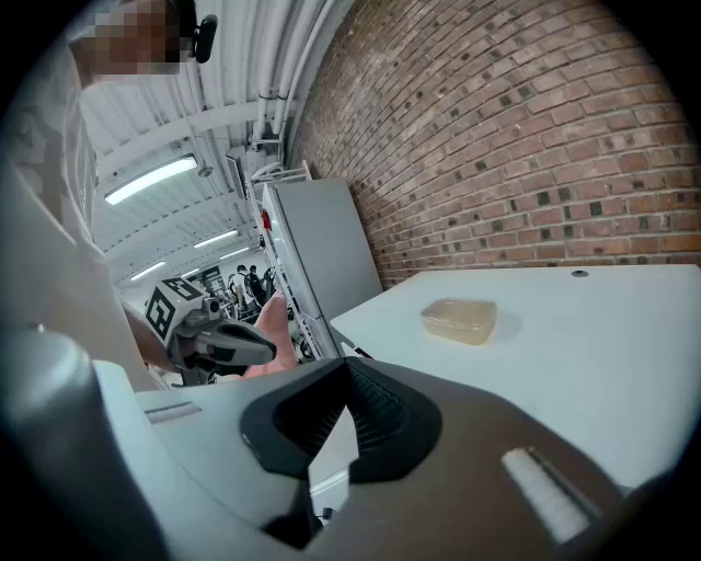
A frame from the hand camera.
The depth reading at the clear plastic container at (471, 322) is 29.1 centimeters.
